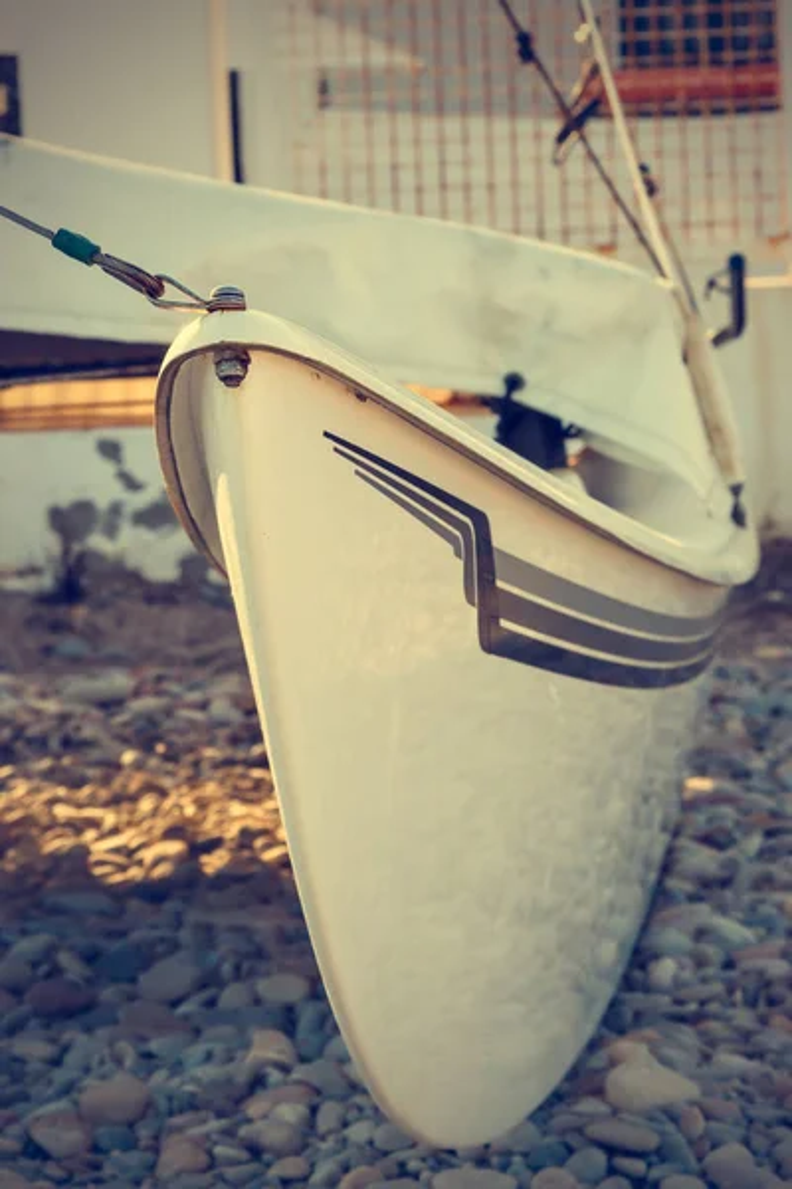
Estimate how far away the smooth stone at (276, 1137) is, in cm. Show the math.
Edges: (242, 1129), (303, 1145)
Real size ≈ 11.0 cm
Size in pixels = √((303 - 242)² + (1145 - 1129)²) = 63 px
Focal length ≈ 1490 px
Depth = focal length × real size / size in pixels = 1490 × 11.0 / 63 = 260.2 cm
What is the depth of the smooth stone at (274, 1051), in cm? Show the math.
Edges: (246, 1057), (297, 1057)
Real size ≈ 9.9 cm
Size in pixels = 297 - 246 = 51 px
Depth = focal length × real size / size in pixels = 1490 × 9.9 / 51 = 289.2 cm
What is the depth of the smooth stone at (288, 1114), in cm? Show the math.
Edges: (274, 1107), (309, 1119)
Real size ≈ 6.6 cm
Size in pixels = √((309 - 274)² + (1119 - 1107)²) = 37 px
Depth = focal length × real size / size in pixels = 1490 × 6.6 / 37 = 265.8 cm
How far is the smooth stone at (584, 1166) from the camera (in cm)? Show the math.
Edges: (566, 1166), (607, 1166)
Real size ≈ 6.8 cm
Size in pixels = 607 - 566 = 41 px
Depth = focal length × real size / size in pixels = 1490 × 6.8 / 41 = 247.1 cm
